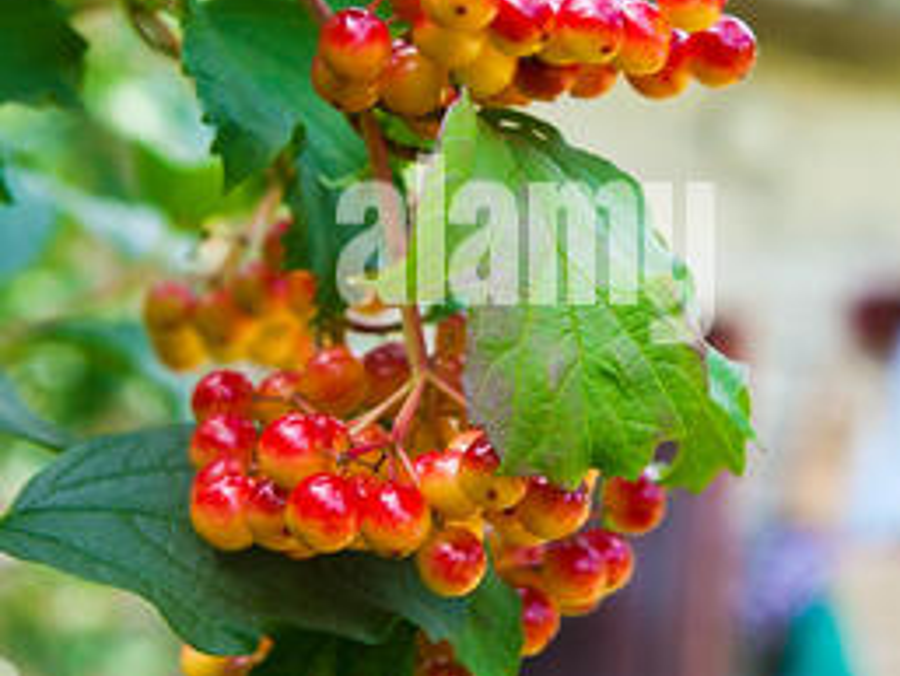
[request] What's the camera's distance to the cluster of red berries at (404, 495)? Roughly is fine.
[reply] The depth is 30cm.
